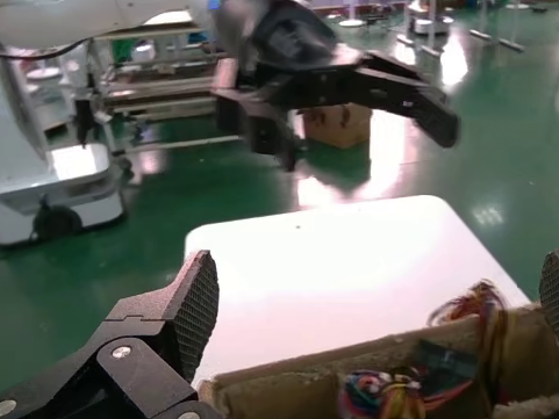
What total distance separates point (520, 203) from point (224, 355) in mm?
2014

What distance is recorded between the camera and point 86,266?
224.6cm

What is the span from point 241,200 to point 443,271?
1.819m

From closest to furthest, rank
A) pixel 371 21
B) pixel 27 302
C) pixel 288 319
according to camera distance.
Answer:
pixel 288 319 < pixel 27 302 < pixel 371 21

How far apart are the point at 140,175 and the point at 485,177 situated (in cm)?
191.2

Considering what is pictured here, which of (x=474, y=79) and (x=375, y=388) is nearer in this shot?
(x=375, y=388)

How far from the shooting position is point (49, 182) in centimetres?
222.1

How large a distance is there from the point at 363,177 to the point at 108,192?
1.274m

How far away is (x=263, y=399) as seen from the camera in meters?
0.387

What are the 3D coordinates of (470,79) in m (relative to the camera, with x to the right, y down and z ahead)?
(1.591, -1.087, 4.117)

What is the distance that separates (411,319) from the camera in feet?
2.618

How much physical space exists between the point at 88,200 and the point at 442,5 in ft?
16.631

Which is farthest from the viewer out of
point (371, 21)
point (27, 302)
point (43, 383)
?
point (371, 21)

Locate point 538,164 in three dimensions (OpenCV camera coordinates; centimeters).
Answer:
(143.8, -25.5, 267.1)

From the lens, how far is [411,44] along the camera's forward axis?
5329 millimetres

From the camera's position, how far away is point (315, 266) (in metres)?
0.958

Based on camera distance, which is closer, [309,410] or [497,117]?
[309,410]

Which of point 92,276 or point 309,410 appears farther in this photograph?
point 92,276

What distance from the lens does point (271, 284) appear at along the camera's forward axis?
0.922 m

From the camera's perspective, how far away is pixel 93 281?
2139 millimetres

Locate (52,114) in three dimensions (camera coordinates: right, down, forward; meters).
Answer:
(-1.425, -0.600, 3.462)

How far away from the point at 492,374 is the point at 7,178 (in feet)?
7.101

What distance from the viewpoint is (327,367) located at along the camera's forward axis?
0.393 metres
